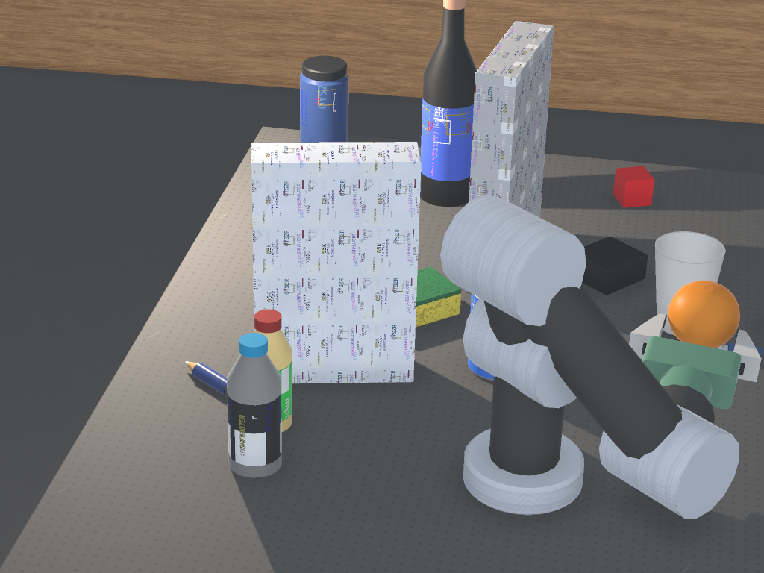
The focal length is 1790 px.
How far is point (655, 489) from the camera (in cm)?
183.7
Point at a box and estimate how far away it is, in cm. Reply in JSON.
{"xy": [339, 255], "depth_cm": 203.3}
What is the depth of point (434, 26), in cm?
477.3
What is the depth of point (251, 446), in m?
1.93
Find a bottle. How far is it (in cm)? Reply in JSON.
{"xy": [448, 114], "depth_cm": 246.1}
